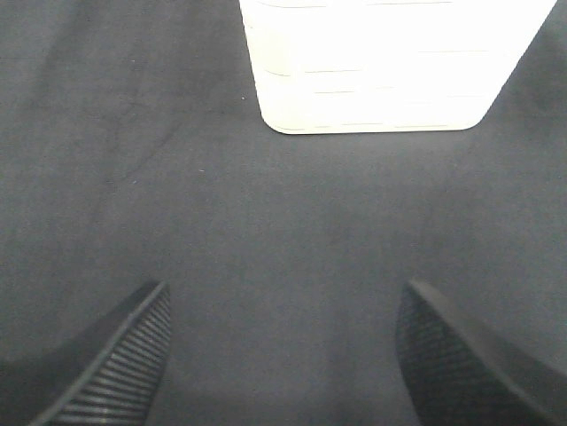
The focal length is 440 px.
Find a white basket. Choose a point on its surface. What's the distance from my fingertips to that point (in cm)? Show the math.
Where the fingertips would meet: at (284, 312), depth: about 12.0 cm
White basket: at (391, 62), depth: about 34.4 cm
Ahead = object depth - fingertip depth = 34.4 - 12.0 = 22.4 cm
Right of the fingertips: about 8.3 cm
Down from the fingertips: about -13.5 cm
Distance = sqrt(ahead^2 + right^2 + down^2) = sqrt(22.4^2 + 8.3^2 + (-13.5)^2) = 27.4 cm
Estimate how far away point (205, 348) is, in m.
0.32
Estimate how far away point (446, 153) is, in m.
0.41
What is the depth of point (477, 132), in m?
0.42
